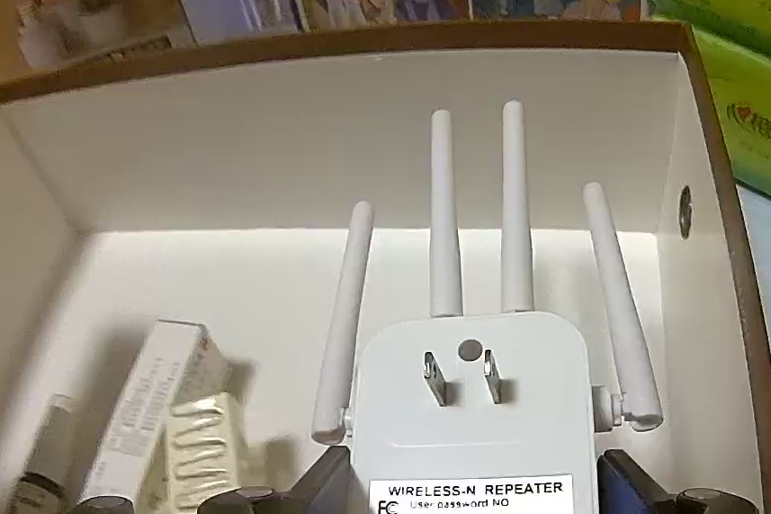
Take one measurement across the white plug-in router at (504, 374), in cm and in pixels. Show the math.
Actual size ≈ 7.1 cm
Endpoints: (320, 374), (653, 374)
Size in the image = 653 - 320 = 333 px
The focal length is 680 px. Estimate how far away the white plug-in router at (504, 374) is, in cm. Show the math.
Distance = focal length × actual size / size in the image = 680 × 7.1 / 333 = 14.5 cm
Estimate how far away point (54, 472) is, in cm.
25.2
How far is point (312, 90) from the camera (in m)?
0.264
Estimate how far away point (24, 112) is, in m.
0.278
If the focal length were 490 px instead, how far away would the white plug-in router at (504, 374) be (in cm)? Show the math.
Distance = focal length × actual size / size in the image = 490 × 7.1 / 333 = 10.4 cm
